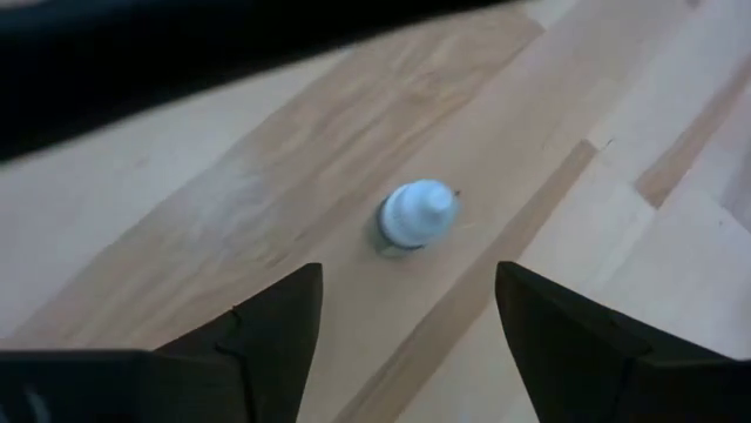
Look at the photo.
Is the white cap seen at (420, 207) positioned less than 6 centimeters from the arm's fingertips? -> yes
